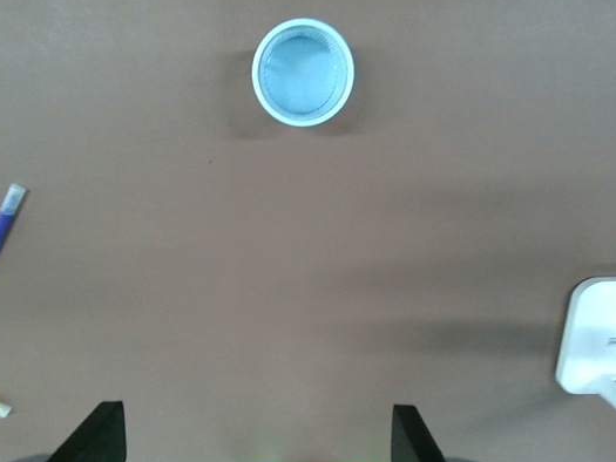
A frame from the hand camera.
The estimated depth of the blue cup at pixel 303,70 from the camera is 0.494 meters.
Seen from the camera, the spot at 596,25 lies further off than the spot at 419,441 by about 0.374 meters.
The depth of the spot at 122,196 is 0.529 meters.
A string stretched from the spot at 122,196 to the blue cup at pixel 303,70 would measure 0.253 meters.
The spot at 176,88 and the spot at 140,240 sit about 0.185 meters from each other.
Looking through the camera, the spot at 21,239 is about 0.540 meters away.
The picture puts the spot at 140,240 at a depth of 0.546 meters.
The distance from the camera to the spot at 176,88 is 0.497 meters.
